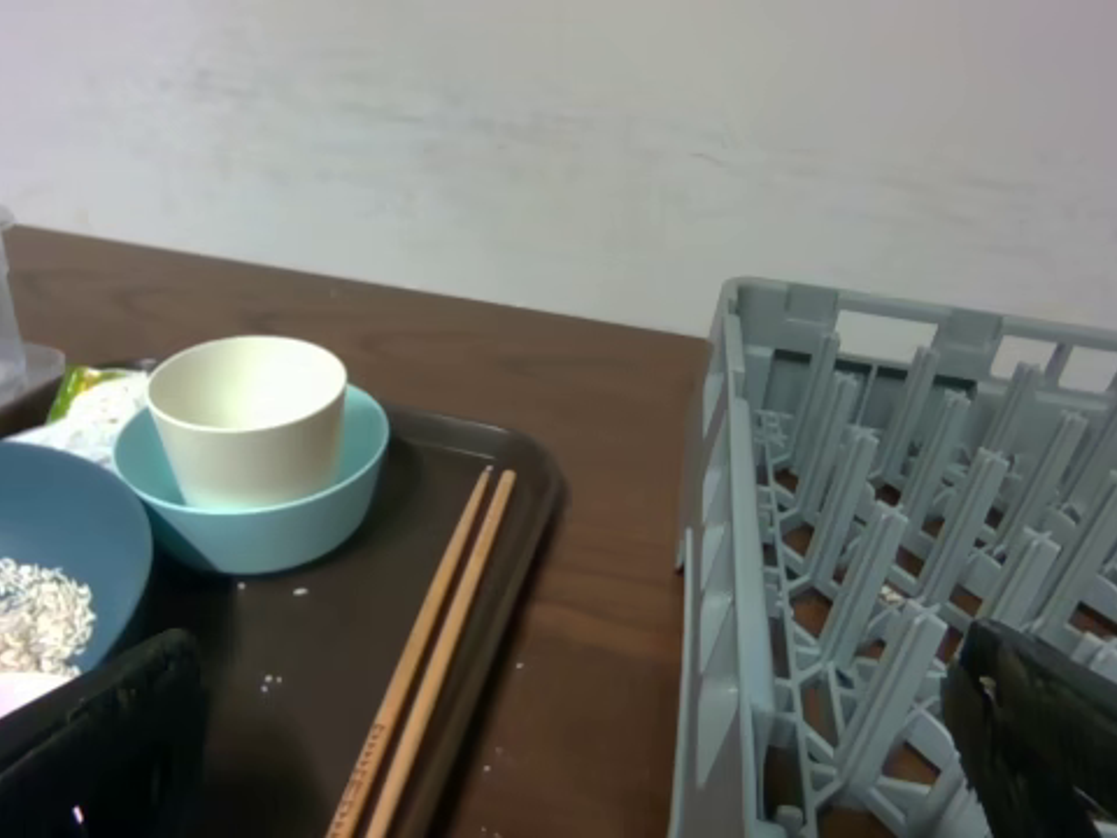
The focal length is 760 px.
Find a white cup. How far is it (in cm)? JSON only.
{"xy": [250, 392], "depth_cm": 33.1}
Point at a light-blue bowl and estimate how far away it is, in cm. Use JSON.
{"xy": [238, 543], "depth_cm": 30.2}
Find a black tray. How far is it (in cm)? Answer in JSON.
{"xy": [317, 638], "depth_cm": 30.6}
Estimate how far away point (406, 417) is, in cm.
44.9
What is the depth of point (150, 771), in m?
0.084
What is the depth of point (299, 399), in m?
0.332
